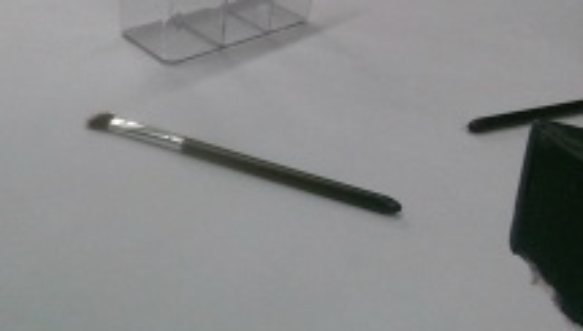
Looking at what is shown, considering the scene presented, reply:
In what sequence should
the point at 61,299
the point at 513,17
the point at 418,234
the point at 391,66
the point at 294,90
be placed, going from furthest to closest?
the point at 513,17
the point at 391,66
the point at 294,90
the point at 418,234
the point at 61,299

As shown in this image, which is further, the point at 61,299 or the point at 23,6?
the point at 23,6

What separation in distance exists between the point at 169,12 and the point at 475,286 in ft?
0.69

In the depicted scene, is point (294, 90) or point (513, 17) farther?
point (513, 17)

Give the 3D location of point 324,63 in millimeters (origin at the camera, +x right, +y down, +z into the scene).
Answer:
(19, -65, 376)

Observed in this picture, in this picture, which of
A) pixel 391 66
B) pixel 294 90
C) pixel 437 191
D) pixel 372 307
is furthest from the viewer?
pixel 391 66

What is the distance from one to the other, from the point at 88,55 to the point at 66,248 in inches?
6.40

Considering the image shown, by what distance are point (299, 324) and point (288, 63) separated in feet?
0.65

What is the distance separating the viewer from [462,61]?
1.319 feet

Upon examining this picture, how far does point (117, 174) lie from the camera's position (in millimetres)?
261

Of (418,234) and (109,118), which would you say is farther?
(109,118)

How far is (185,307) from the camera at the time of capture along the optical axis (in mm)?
210

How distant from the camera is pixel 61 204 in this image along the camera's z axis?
23.9 centimetres

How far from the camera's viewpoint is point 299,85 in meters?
0.35

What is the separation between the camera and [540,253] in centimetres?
9.6

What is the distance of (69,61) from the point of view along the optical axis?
1.104 ft

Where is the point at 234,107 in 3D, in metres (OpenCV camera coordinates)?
(-0.032, -0.032, 0.321)

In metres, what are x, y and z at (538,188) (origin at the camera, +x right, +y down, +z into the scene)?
(0.036, 0.003, 0.096)

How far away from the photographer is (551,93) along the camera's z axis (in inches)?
14.95

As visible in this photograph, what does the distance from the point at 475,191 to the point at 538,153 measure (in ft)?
0.66

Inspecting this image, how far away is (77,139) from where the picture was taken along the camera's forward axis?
10.90 inches

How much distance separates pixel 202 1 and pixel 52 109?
0.359 ft

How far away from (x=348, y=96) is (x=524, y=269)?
135 mm
